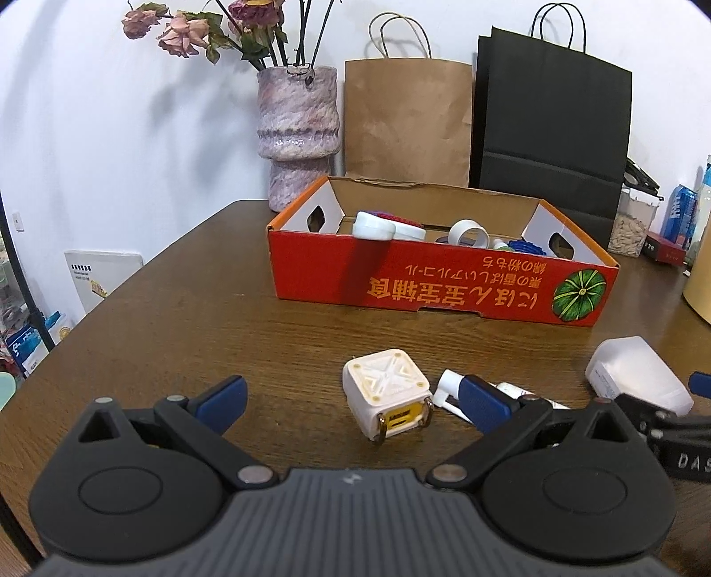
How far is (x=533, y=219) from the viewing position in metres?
0.43

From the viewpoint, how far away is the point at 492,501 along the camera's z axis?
49mm

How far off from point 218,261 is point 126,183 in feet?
1.77

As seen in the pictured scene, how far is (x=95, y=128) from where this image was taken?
0.57 m

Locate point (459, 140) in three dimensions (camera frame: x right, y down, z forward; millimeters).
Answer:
(160, -235, 446)

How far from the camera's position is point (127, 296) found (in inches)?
12.04

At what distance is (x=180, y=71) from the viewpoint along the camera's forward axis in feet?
1.63

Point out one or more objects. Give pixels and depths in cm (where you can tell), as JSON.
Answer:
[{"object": "brown paper bag", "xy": [407, 124], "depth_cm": 45.3}, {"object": "tape roll", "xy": [469, 233]}, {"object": "black bag", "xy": [551, 129], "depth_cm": 37.5}, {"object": "red cardboard box", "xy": [445, 284], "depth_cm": 27.0}, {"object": "white cube charger", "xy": [385, 392], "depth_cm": 17.3}]

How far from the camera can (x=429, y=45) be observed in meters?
0.42

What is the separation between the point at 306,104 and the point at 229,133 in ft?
0.78

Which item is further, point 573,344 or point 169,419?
point 573,344

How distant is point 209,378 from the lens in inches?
8.63

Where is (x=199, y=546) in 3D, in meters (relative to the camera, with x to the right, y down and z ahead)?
(-0.024, 0.039, 0.037)

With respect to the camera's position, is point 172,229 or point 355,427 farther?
point 172,229

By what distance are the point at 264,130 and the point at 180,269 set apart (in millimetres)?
242

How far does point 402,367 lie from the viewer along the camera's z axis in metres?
0.19

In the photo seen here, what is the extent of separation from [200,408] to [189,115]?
67.4 centimetres

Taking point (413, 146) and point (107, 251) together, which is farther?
point (107, 251)
